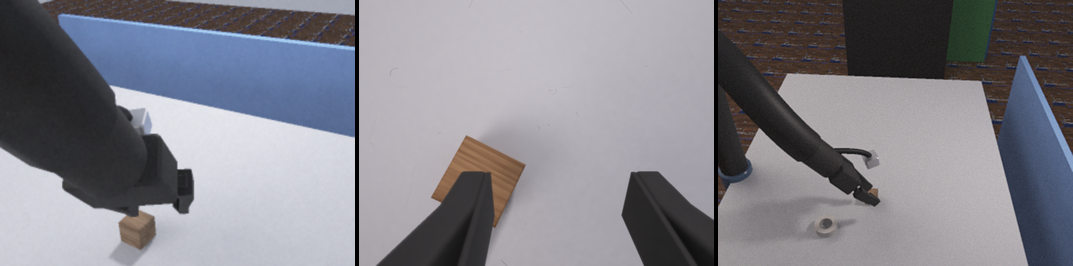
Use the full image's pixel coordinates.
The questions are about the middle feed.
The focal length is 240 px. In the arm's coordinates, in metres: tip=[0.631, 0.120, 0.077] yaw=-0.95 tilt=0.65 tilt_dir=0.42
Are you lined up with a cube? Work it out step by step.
Cube: at (484, 162)
Going straight down, the gripper lands at: (535, 187)
Gap right in the image ≈ -0.029 m
Gap up in the image ≈ 0.013 m
Image right, in the arm's axes = (cos(yaw), sin(yaw)) = (cos(-0.95), sin(-0.95)) = (0.582, -0.813)
Image up, in the arm's axes = (-sin(yaw), cos(yaw)) = (0.813, 0.582)
Move = gap right · image right + gap up · image up = -0.029 · (0.582, -0.813) + 0.013 · (0.813, 0.582) = (-0.006, 0.031) m
New position = tip + move = (0.631, 0.120) + (-0.006, 0.031) = (0.625, 0.151) m
Length of the move = √((-0.006)² + 0.031²) = 0.032 m
Lined up (within 0.02 m)? 0.032 ≥ 0.02, so no
